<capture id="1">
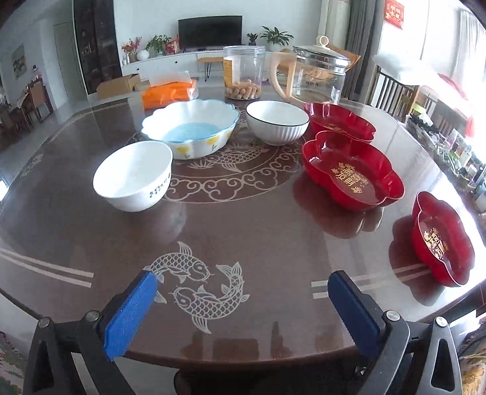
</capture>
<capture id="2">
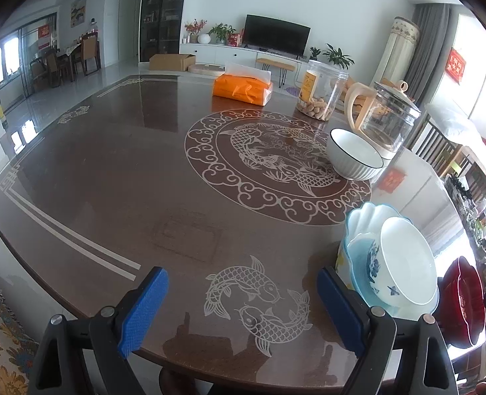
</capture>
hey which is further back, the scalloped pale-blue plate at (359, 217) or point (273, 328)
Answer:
scalloped pale-blue plate at (359, 217)
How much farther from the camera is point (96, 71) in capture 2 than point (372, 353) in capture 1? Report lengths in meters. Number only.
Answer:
2.646
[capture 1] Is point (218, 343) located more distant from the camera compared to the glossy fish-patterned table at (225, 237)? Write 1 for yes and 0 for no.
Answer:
0
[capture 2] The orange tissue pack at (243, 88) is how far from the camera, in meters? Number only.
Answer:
0.476
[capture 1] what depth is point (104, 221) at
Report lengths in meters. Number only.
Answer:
0.240
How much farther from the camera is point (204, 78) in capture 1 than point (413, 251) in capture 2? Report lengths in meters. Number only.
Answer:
2.237
